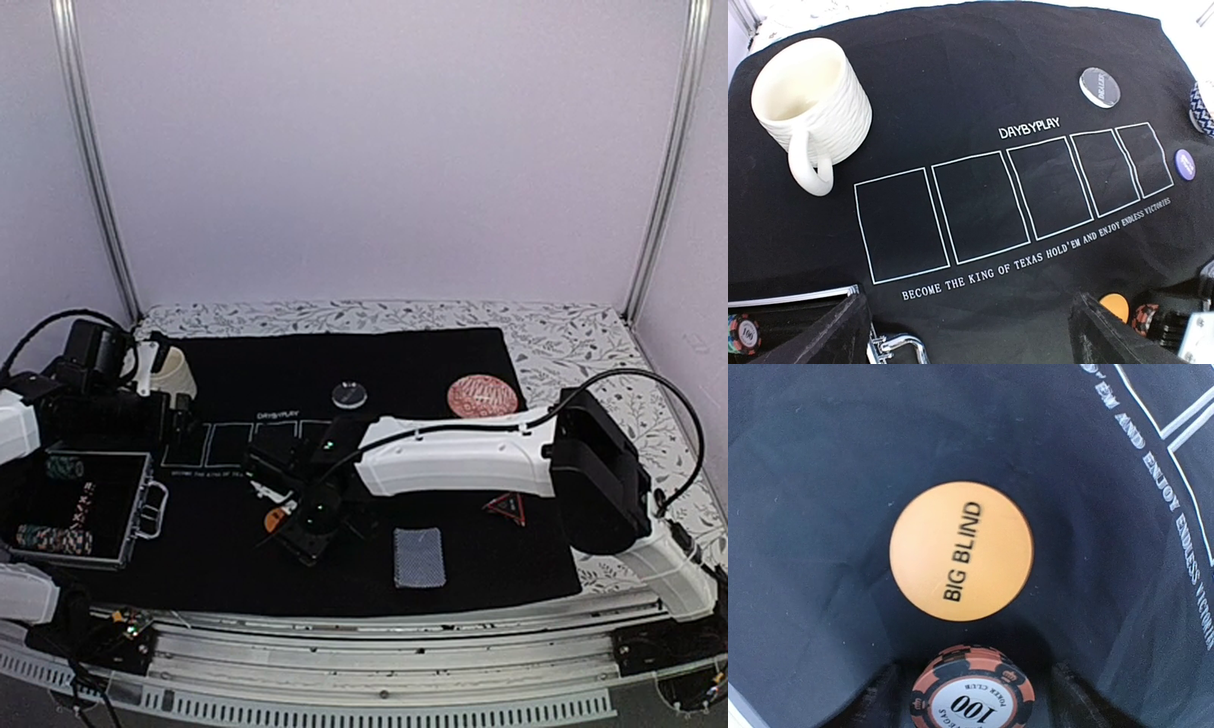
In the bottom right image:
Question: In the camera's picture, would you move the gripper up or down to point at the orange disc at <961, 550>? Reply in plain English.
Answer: In my own camera frame, to point at the orange disc at <961, 550> I have to go up.

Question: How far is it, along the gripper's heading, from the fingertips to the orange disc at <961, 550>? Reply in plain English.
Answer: Along where the gripper points, the separation between its tips and the orange disc at <961, 550> is 1.5 cm.

